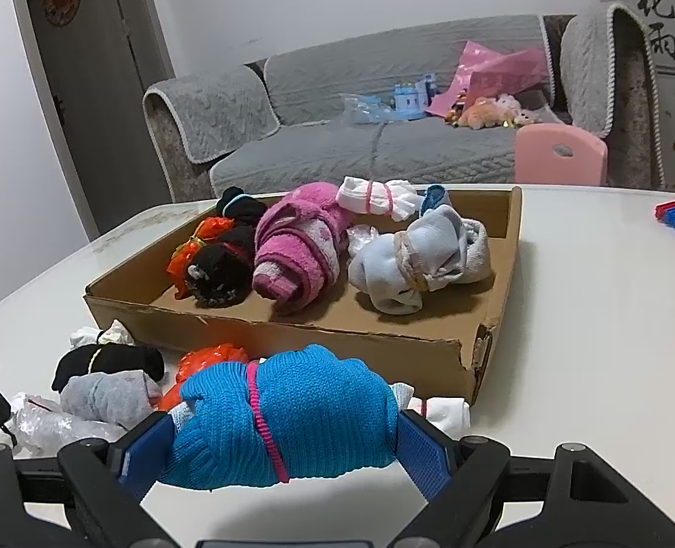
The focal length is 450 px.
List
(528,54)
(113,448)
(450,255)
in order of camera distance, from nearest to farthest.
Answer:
(113,448) → (450,255) → (528,54)

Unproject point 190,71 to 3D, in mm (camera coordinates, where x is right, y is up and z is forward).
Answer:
(-692, 1022, 1992)

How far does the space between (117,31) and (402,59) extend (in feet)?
4.693

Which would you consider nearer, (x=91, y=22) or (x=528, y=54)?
(x=528, y=54)

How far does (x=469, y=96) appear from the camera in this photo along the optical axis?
1.226 metres

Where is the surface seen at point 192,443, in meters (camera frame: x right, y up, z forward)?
(-0.039, -0.046, 0.112)

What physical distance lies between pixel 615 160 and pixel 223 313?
1035mm

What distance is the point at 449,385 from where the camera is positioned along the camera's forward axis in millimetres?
206

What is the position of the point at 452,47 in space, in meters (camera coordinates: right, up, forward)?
(0.428, 0.816, 1.440)

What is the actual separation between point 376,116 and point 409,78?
0.248 m

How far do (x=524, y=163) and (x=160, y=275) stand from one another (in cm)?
80.6

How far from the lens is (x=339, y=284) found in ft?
1.158

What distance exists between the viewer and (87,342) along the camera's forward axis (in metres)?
0.308

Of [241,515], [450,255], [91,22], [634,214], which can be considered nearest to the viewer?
[241,515]

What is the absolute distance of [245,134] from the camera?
1630mm

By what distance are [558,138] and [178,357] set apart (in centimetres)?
82.6

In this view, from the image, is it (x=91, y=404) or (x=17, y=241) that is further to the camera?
(x=17, y=241)

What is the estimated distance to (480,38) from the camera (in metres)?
1.390

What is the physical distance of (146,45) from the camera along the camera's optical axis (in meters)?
1.886

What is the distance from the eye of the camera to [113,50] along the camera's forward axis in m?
1.908

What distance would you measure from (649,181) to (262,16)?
1.631 meters

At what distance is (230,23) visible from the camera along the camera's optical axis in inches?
71.14

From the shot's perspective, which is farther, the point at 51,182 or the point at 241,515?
the point at 51,182
